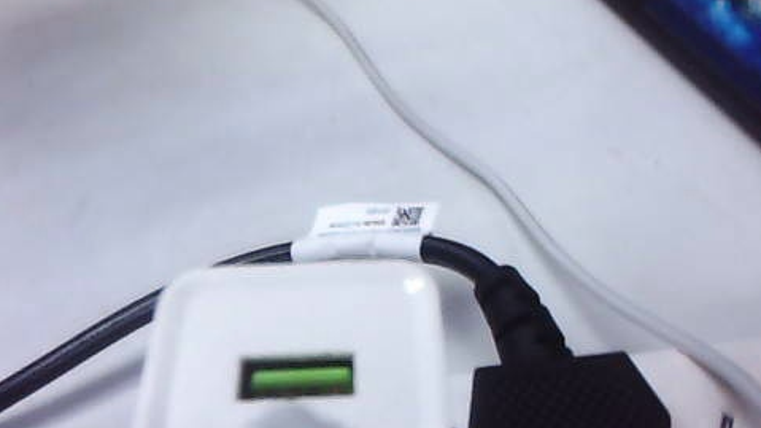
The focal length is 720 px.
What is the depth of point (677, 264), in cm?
20.6
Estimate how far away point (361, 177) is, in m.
0.231
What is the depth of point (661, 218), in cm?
21.7
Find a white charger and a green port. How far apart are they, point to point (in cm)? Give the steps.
White charger: at (340, 339), depth ≈ 8.2 cm
Green port: at (323, 374), depth ≈ 7.9 cm
Gap in the image plane ≈ 0.4 cm
Depth gap = 8.2 - 7.9 = 0.3 cm
Distance = √(gap in the image plane² + depth gap²) = √(0.4² + 0.3²) = 0.5 cm
